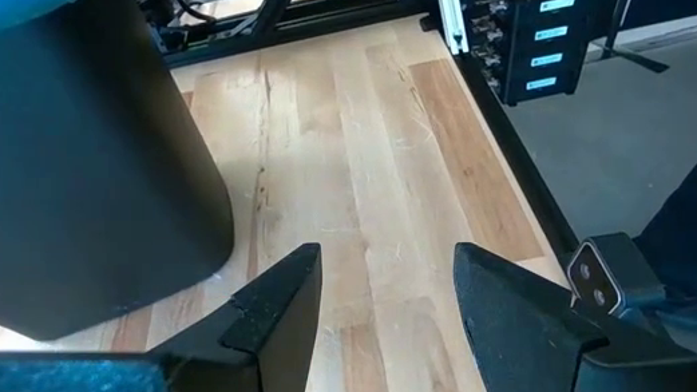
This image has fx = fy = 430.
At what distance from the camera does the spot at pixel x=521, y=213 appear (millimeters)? 349
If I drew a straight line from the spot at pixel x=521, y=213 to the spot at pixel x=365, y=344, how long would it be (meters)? 0.162
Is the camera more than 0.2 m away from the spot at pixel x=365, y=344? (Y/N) Y
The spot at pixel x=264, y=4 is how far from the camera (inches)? 21.2
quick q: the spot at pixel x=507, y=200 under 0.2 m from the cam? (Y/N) N
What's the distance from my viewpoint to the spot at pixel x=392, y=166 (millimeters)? 404
